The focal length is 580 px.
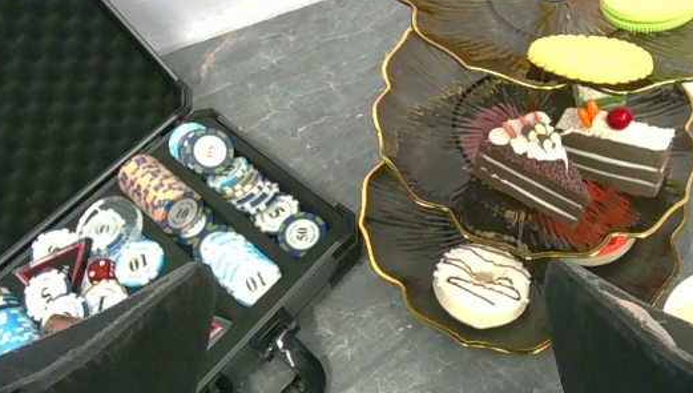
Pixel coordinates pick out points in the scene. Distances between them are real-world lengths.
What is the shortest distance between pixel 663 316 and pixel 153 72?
20.71 inches

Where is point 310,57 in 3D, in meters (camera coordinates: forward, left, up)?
(0.628, 0.038, 0.150)

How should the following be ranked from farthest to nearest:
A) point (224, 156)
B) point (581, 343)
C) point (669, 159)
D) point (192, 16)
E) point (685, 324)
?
point (192, 16) → point (224, 156) → point (669, 159) → point (581, 343) → point (685, 324)

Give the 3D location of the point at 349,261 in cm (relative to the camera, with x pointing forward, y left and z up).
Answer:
(46.3, -0.3, -5.2)

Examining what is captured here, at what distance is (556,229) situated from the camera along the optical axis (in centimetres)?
32.8

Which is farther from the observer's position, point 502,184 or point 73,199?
point 73,199

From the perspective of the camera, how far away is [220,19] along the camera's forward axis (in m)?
0.682

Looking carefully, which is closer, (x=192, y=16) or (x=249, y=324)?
(x=249, y=324)

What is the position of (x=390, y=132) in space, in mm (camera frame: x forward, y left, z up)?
(355, -28, 39)

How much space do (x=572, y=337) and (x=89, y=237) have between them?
435mm

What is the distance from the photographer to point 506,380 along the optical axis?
407 mm

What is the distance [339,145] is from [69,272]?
9.98 inches

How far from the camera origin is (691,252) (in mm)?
429

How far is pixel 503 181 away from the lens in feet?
1.127

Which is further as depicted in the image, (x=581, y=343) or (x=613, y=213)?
(x=613, y=213)

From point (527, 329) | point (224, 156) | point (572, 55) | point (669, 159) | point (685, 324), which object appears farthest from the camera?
point (224, 156)

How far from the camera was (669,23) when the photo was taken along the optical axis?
0.243 metres

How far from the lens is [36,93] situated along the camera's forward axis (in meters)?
0.522

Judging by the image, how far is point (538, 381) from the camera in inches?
15.84

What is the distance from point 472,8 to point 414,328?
25.7 centimetres

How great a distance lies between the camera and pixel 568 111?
0.344m

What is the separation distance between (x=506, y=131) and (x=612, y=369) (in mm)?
243

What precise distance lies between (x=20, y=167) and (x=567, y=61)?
1.547ft
